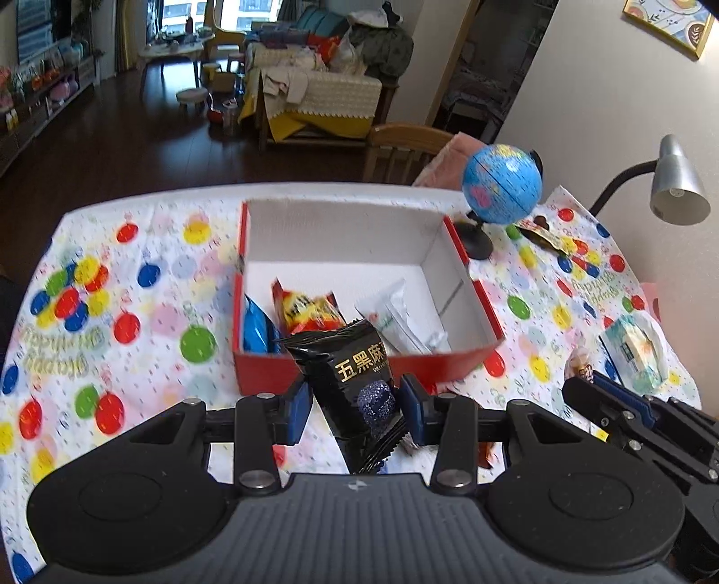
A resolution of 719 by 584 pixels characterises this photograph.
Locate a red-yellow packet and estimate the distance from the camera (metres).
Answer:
[308,310], 0.355 metres

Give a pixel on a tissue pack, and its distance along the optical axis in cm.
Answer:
(636, 348), 45.1 cm

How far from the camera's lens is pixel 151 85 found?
8.294 ft

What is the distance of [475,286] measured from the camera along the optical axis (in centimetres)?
39.1

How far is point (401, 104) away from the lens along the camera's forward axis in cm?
196.3

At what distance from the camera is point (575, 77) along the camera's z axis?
74.4cm

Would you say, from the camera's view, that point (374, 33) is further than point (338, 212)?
Yes

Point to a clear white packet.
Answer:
(400,319)

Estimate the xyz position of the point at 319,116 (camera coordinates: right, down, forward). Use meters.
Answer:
(-0.217, -1.091, 1.789)

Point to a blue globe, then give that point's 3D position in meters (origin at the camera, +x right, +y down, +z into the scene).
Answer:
(501,191), at (0.221, -0.164, 0.460)

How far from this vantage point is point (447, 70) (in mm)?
1777

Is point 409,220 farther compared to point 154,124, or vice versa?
point 154,124

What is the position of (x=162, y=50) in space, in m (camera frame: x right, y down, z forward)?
(-1.825, -2.358, 2.114)

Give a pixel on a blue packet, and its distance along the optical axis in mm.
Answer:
(257, 330), 334 mm

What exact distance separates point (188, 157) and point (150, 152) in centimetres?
31.6

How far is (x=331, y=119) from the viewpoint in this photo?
182.5 centimetres

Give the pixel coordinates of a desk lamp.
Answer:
[676, 191]

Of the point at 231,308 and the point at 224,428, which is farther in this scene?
the point at 231,308

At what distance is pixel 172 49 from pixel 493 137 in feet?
10.758

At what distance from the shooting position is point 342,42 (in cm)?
175.1

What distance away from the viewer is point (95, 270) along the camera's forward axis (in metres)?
0.388

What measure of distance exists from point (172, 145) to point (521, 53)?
13.220 feet

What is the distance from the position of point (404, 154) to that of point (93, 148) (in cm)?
232.4
